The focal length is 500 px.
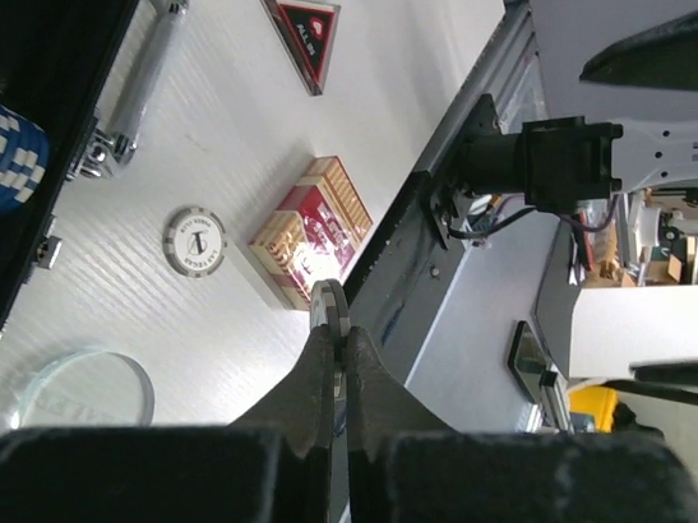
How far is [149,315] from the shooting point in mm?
264

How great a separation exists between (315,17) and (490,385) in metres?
0.500

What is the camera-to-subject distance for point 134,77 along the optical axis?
9.87 inches

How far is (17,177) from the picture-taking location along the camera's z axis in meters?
0.172

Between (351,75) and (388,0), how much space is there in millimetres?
90

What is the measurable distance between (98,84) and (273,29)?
0.155m

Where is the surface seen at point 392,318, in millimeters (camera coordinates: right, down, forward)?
(39, 52, 451)

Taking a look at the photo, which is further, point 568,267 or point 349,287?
point 568,267

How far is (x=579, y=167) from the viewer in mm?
441

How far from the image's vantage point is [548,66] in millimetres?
746

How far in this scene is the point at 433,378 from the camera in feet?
1.709

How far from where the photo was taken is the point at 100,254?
0.241m

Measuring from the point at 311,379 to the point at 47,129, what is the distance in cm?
15.5

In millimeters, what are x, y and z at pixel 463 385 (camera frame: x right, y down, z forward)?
(136, 148, 585)

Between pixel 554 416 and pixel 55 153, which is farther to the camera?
pixel 554 416

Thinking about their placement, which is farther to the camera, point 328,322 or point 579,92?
point 579,92

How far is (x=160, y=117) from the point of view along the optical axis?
26.4 centimetres
